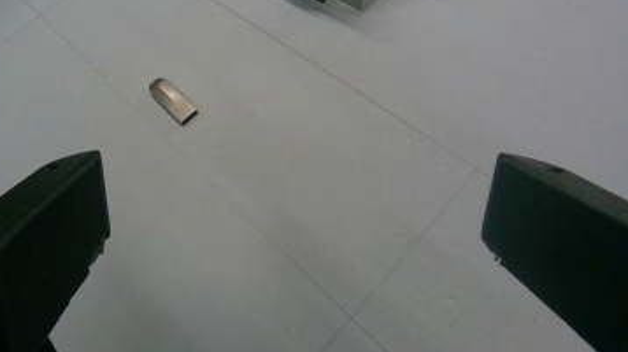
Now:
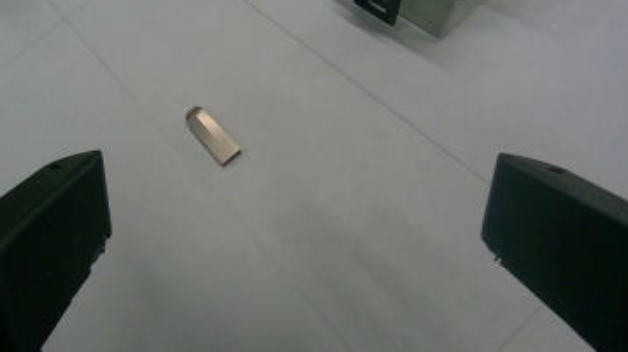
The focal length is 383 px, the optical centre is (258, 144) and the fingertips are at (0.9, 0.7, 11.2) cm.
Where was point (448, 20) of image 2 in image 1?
out of view
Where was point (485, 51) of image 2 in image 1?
[398, 19]
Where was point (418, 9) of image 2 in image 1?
out of view
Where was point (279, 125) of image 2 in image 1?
[230, 88]
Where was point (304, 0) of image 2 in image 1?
out of view
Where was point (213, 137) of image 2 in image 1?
[173, 102]
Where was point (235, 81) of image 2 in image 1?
[192, 56]
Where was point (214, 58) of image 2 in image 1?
[174, 38]
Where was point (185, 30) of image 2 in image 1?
[147, 18]
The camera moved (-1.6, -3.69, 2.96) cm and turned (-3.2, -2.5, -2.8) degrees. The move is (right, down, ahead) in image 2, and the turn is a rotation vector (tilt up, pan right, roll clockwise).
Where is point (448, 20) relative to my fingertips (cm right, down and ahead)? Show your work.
Match in image 1: out of view, so can't triangulate
Estimated depth ≈ 18.2 cm
Right of the camera = (x - centre x) × depth / focal length = (448 - 258) × 18.2 / 383 = 9.0 cm
Down from the camera = (y - centre y) × depth / focal length = (20 - 144) × 18.2 / 383 = -5.9 cm
From the fingertips = (right, down, depth) - fingertips = (9.0, -5.9, 18.2) - (0.9, 0.7, 11.2) = (8.1, -6.6, 7.0) cm
If I closed now, would that point be between the fingertips? no
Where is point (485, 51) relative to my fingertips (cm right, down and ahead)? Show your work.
Match in image 1: (398, 19)
Lens distortion: small
With the camera's turn undone = (398, 19) rotated by (3.2, 2.5, 2.8) degrees = (427, 0)
Parallax in x = 427 - 485 = -58 px
Pixels from centre = 427 - 258 = 169 px
Depth = (focal length × move right - pixels from centre × move ahead) / parallax = (383 × (-1.6) - 169 × 2.96) / (-58) = (-612.8 - 500.24) / (-58) = -1113.04 / (-58) = 19.2 cm
Right of the camera = (x - centre x) × depth / focal length = (485 - 258) × 19.2 / 383 = 11.4 cm
Down from the camera = (y - centre y) × depth / focal length = (51 - 144) × 19.2 / 383 = -4.7 cm
From the fingertips = (right, down, depth) - fingertips = (11.4, -4.7, 19.2) - (0.9, 0.7, 11.2) = (10.5, -5.4, 8.0) cm
If I closed now, would that point be between the fingertips? no
